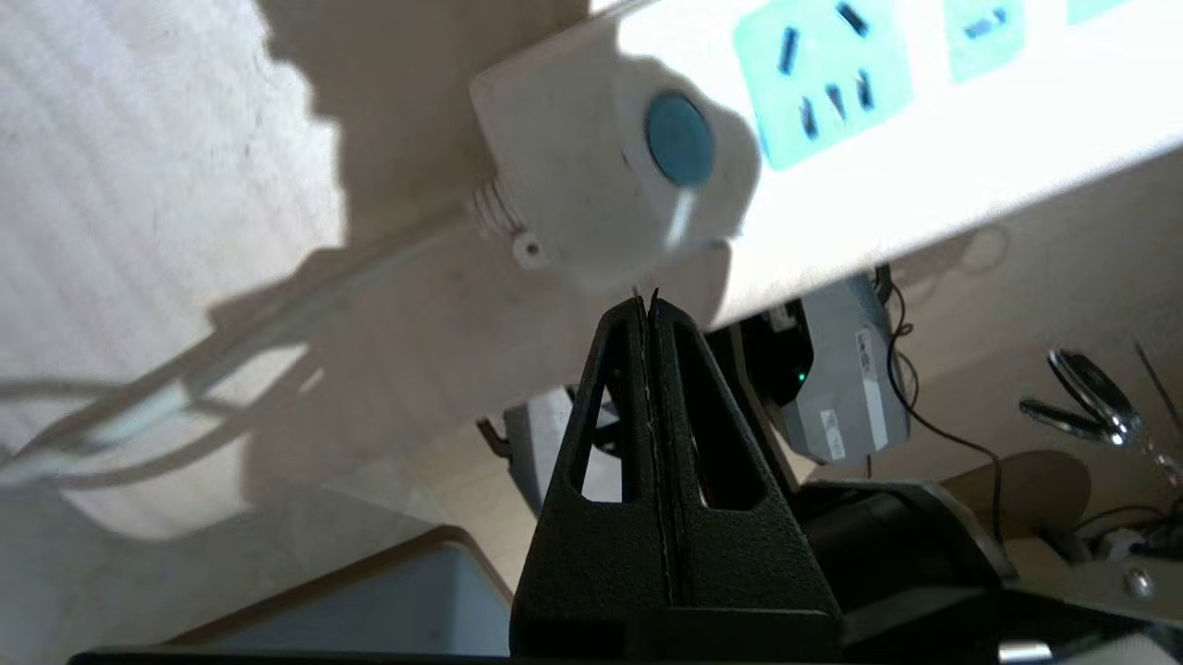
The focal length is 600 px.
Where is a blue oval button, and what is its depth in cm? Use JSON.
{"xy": [679, 139], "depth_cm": 13.3}
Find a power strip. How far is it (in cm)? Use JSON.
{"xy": [906, 175], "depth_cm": 16.9}
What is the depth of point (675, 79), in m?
0.128
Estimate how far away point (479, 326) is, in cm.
16.9
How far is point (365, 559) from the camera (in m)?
1.156
